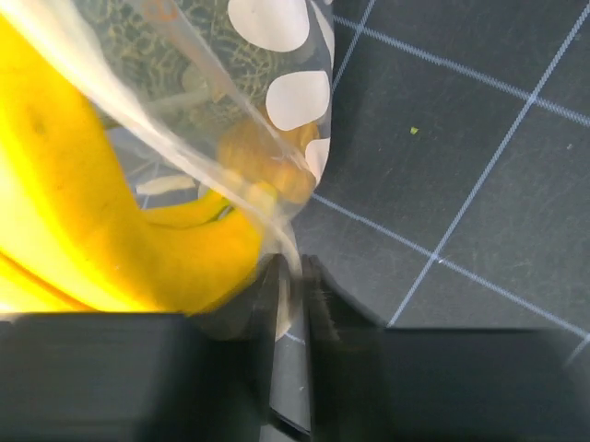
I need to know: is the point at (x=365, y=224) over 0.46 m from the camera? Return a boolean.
false
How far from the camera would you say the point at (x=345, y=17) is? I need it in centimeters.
22.4 cm
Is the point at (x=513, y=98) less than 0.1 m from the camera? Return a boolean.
false
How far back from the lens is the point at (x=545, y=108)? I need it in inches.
8.0 in
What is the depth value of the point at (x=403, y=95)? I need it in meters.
0.223 m
